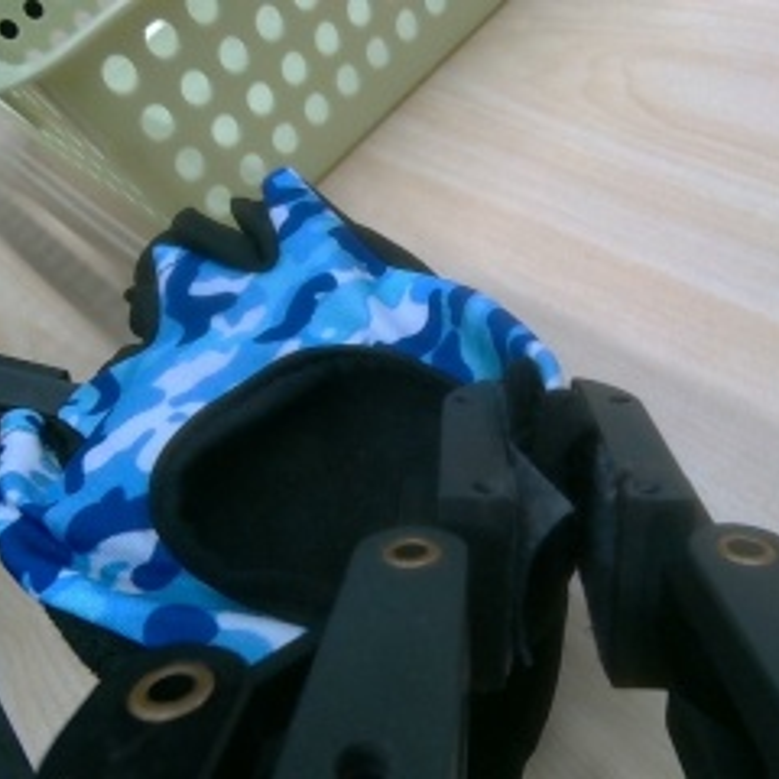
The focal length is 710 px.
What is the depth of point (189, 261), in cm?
11.5
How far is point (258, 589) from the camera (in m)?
0.086
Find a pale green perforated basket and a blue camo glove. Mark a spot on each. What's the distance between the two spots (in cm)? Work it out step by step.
Pale green perforated basket: pixel (189, 92), depth ≈ 20.0 cm
Blue camo glove: pixel (180, 527), depth ≈ 8.6 cm
Offset across the image ≈ 11.1 cm
Depth offset = 20.0 − 8.6 = 11.4 cm
Total distance = √(offset across the image² + depth offset²) = √(11.1² + 11.4²) = 15.9 cm
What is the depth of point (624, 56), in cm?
23.3
